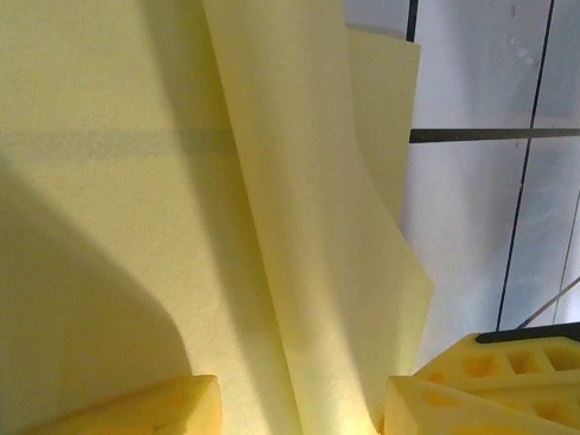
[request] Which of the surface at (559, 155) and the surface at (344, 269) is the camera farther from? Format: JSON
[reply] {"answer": "surface at (559, 155)"}
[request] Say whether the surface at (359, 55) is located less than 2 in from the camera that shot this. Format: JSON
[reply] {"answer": false}
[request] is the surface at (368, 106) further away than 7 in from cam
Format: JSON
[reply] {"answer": false}
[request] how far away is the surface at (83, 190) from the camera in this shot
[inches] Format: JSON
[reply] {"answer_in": 2.7}
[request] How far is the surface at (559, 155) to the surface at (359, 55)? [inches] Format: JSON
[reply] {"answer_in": 6.7}
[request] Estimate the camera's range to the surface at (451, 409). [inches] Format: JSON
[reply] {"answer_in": 2.9}
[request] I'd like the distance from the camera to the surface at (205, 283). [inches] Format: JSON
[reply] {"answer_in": 3.5}
